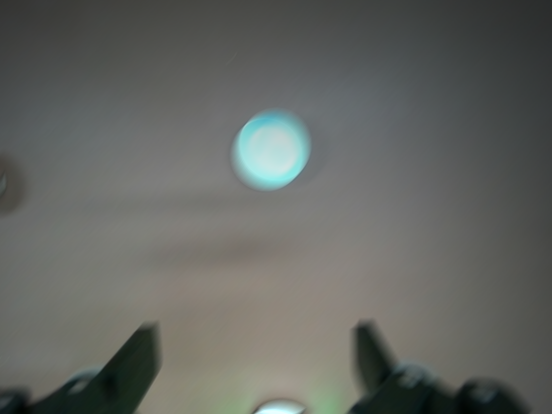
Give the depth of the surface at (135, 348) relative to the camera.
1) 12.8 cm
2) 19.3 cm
1
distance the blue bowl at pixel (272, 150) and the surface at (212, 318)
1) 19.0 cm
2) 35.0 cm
2
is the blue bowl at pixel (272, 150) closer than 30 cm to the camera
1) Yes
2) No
2
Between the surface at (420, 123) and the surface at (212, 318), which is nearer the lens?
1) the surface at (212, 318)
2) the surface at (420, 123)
2
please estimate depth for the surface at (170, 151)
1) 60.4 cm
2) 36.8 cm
1
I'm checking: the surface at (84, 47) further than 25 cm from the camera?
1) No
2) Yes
2
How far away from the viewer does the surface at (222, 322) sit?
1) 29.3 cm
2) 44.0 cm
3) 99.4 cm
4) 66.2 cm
4
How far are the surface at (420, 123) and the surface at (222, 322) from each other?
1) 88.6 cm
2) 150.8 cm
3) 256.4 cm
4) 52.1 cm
4
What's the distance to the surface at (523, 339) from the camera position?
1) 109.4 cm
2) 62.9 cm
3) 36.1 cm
2
